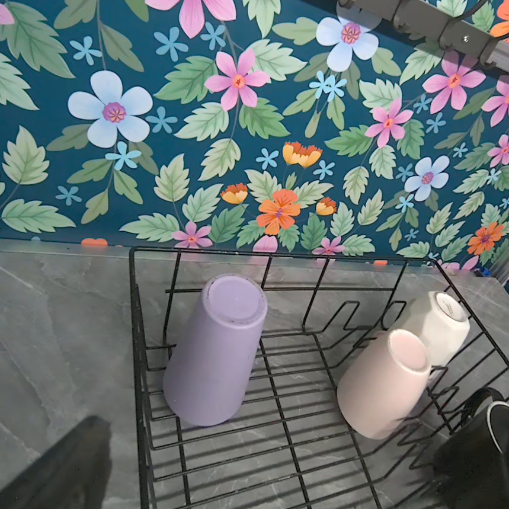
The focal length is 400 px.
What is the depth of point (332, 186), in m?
0.643
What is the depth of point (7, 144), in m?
0.449
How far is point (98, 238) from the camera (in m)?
0.558
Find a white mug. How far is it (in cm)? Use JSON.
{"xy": [435, 317], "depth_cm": 48.6}
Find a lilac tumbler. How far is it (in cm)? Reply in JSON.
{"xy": [214, 352], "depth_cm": 34.8}
